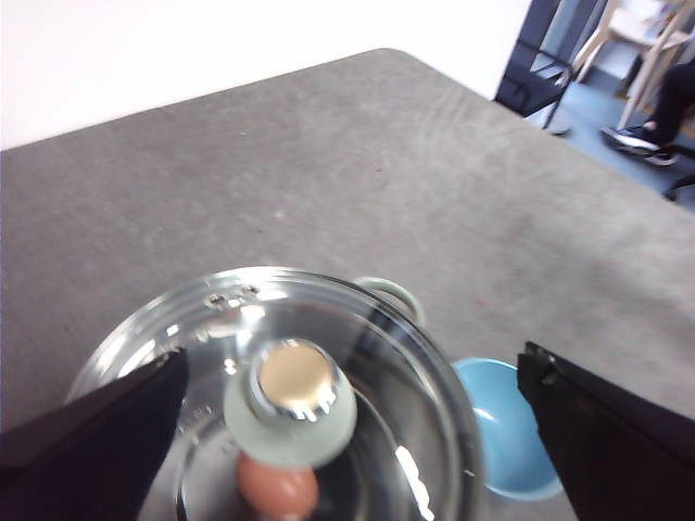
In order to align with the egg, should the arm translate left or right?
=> left
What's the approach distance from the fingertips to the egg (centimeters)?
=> 13.1 centimetres
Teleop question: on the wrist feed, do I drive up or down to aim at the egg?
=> down
